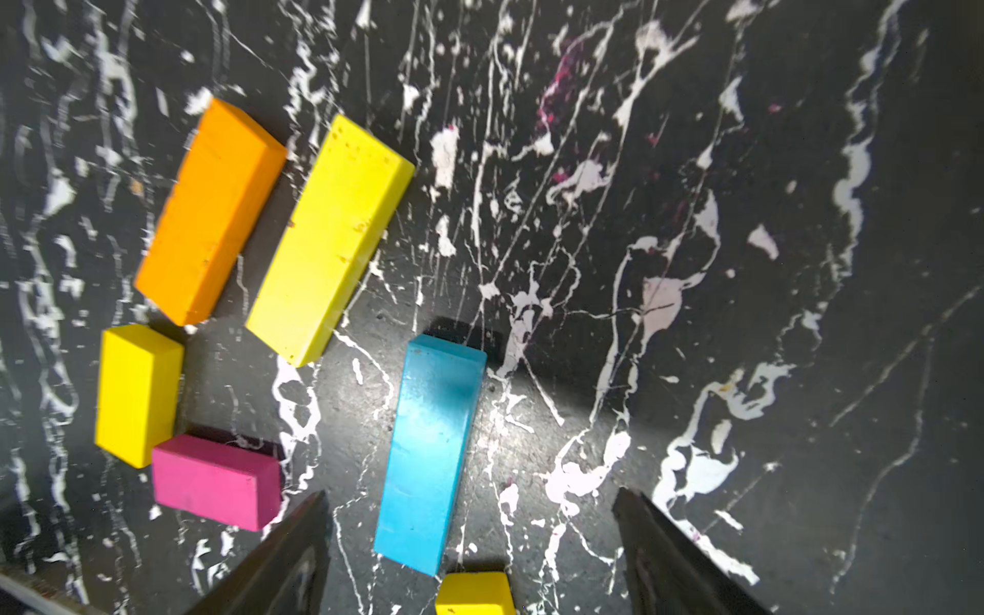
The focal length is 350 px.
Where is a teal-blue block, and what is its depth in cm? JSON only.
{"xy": [442, 366], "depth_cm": 12.7}
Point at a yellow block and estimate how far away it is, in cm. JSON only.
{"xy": [360, 173], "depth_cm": 12.3}
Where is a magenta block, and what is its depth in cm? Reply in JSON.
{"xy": [220, 481], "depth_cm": 16.2}
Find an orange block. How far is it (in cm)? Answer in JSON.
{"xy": [233, 159], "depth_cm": 13.4}
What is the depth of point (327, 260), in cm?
13.2
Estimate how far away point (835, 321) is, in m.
0.112
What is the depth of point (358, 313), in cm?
14.9
